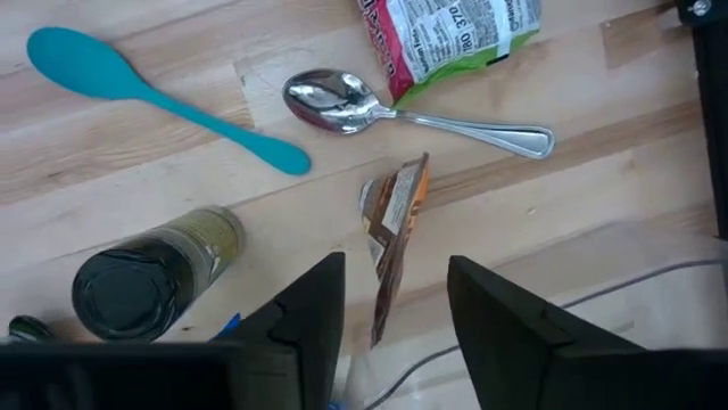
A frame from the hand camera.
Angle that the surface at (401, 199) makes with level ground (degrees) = 78°
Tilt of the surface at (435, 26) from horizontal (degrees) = 2°
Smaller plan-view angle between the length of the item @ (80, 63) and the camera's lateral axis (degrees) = 22°
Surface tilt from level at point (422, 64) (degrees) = 36°
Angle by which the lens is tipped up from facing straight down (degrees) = 10°
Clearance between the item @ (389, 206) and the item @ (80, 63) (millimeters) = 38 millimeters
